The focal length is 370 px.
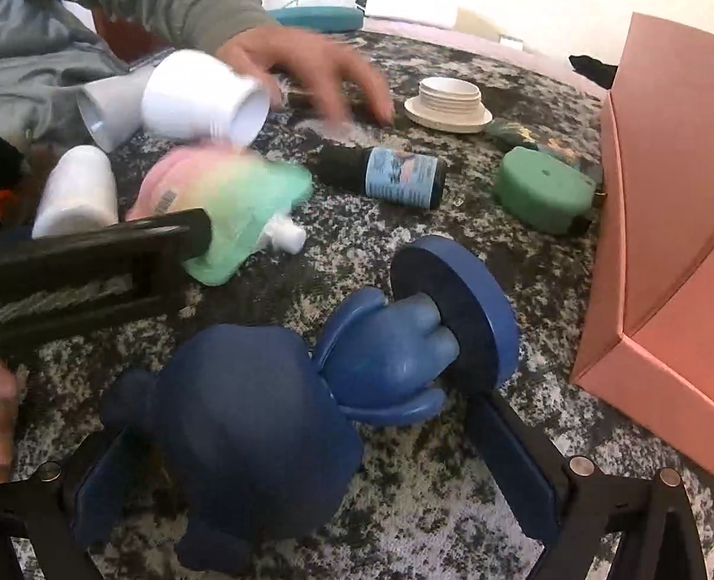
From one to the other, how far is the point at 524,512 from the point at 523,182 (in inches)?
6.03

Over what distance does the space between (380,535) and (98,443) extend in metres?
0.083

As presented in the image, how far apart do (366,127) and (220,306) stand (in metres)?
0.158

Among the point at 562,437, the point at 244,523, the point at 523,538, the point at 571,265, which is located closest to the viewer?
the point at 244,523

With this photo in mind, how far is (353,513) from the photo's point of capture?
9.5 centimetres

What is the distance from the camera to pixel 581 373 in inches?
4.57

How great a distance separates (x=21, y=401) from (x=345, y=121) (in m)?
0.245

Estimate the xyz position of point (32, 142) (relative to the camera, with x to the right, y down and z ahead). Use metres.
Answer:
(-0.252, -0.120, 0.186)

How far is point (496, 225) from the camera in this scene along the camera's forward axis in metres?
0.173

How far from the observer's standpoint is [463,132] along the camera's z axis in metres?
0.227

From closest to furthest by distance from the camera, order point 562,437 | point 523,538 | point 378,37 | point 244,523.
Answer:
point 244,523 < point 523,538 < point 562,437 < point 378,37

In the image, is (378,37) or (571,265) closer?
(571,265)

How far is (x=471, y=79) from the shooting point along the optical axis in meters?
0.298

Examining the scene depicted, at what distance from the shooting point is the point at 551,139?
23.9cm

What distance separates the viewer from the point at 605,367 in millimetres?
107

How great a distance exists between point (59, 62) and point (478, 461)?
1.347 feet

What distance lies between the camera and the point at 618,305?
0.342 feet

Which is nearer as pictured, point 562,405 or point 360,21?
point 562,405

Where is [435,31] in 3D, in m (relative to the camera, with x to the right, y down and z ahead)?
(0.118, -0.351, 0.405)

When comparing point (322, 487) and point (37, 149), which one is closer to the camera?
point (322, 487)

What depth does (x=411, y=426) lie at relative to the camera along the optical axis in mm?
113

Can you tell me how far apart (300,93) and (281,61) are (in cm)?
5.6

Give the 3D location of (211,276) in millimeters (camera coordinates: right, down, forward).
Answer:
(-57, -6, 137)
